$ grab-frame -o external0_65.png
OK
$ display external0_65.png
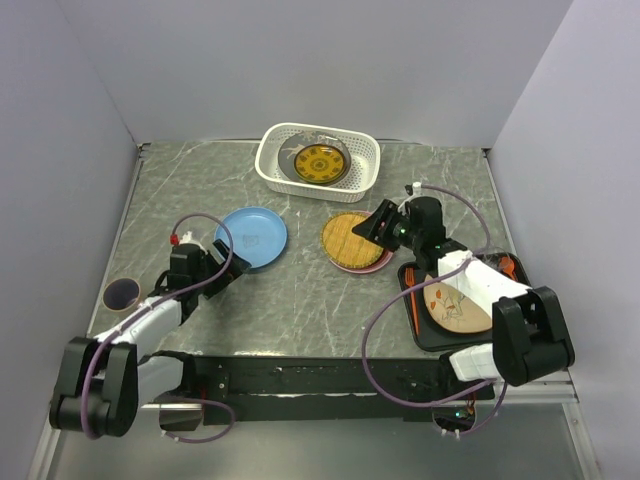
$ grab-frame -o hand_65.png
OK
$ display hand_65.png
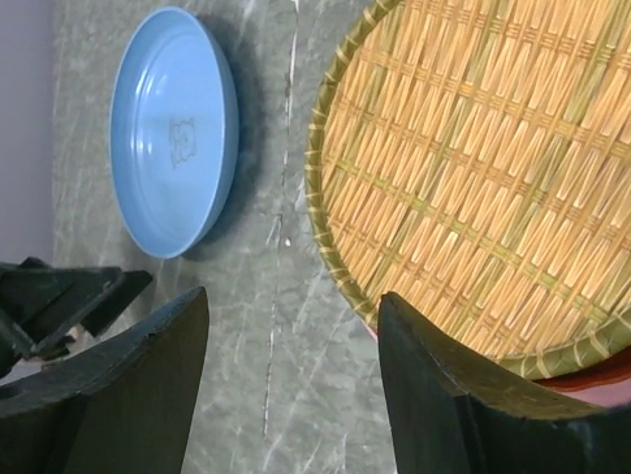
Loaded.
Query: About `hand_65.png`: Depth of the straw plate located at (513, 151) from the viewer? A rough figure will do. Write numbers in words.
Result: twenty-one centimetres
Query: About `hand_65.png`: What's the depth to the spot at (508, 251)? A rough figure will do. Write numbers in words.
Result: twenty-one centimetres
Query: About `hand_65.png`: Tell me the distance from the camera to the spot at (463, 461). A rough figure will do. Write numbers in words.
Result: six centimetres
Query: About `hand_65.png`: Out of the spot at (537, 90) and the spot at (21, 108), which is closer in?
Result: the spot at (537, 90)
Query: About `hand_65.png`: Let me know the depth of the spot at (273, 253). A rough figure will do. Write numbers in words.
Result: thirty-six centimetres
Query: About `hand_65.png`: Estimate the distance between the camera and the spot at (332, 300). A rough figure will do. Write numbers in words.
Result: thirty-two centimetres
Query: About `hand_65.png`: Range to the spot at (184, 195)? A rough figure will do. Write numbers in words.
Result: forty-three centimetres
